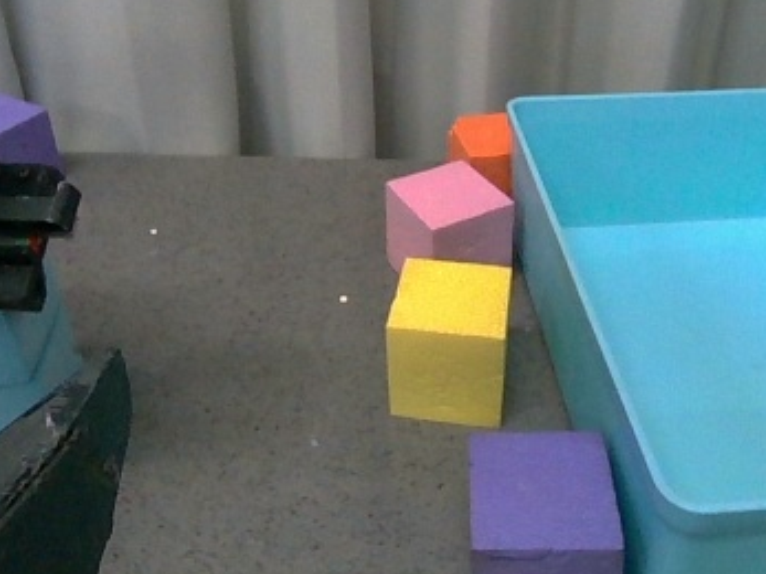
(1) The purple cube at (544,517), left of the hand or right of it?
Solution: right
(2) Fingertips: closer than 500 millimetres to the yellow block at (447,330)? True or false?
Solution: true
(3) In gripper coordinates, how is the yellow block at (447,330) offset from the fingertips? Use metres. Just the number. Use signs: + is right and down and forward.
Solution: [0.014, 0.210, 0.258]
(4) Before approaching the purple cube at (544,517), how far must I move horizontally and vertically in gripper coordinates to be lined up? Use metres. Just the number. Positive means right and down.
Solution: [0.047, 0.214]
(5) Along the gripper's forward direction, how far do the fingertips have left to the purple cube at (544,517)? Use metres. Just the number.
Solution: 0.152
